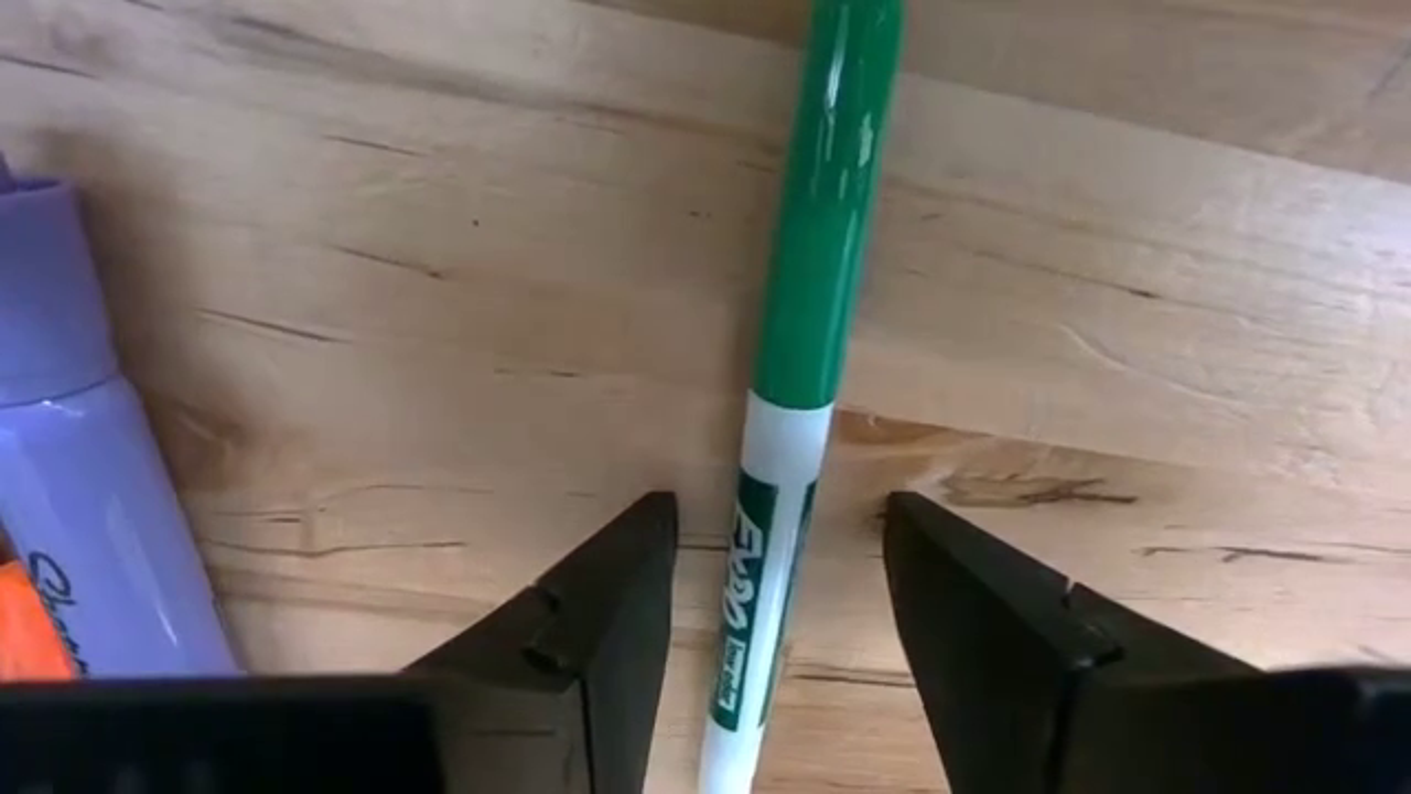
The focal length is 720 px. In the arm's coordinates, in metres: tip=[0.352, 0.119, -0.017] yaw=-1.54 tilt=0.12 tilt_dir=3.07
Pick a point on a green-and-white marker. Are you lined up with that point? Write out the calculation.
Green-and-white marker: at (777, 420)
Where the gripper would land: (790, 518)
Gap right in the image ≈ -0.004 m
Gap up in the image ≈ 0.024 m
Image right, in the arm's axes = (cos(yaw), sin(yaw)) = (cos(-1.54), sin(-1.54)) = (0.031, -1.000)
Image up, in the arm's axes = (-sin(yaw), cos(yaw)) = (1.000, 0.031)
Move = gap right × image right + gap up × image up = -0.004 × (0.031, -1.000) + 0.024 × (1.000, 0.031) = (0.024, 0.005) m
Target = tip + move = (0.352, 0.119) + (0.024, 0.005) = (0.376, 0.124) m
Distance to move = √(0.024² + 0.005²) = 0.025 m
Lined up (within 0.02 m)? 0.025 ≥ 0.02, so no
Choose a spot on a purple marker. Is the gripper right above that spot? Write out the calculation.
Purple marker: at (91, 442)
Where the gripper would land: (790, 518)
Gap right in the image ≈ -0.089 m
Gap up in the image ≈ 0.021 m
Image right, in the arm's axes = (cos(yaw), sin(yaw)) = (cos(-1.54), sin(-1.54)) = (0.031, -1.000)
Image up, in the arm's axes = (-sin(yaw), cos(yaw)) = (1.000, 0.031)
Move = gap right × image right + gap up × image up = -0.089 × (0.031, -1.000) + 0.021 × (1.000, 0.031) = (0.018, 0.090) m
Target = tip + move = (0.352, 0.119) + (0.018, 0.090) = (0.370, 0.209) m
Distance to move = √(0.018² + 0.090²) = 0.092 m
Lined up (within 0.02 m)? 0.092 ≥ 0.02, so no
